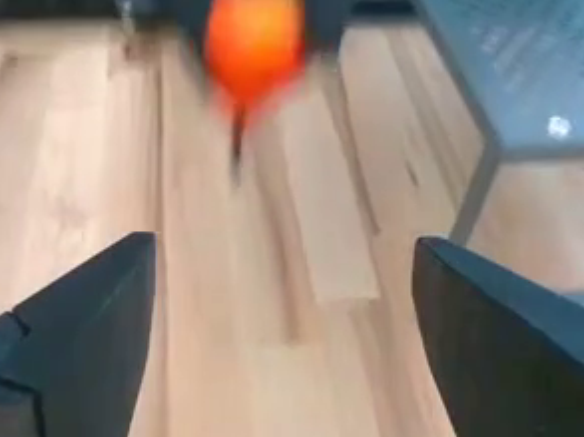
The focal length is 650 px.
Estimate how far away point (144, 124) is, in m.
0.505
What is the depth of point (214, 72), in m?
0.174
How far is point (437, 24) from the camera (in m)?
0.350
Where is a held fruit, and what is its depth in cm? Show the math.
Location: (252, 32)
Edge pixels: (206, 38), (303, 38)
Span in pixels = 303 - 206 = 97 px
Real span ≈ 2.6 cm
Distance from the camera = focal length · real span / span in pixels = 650 · 2.6 / 97 = 17.4 cm
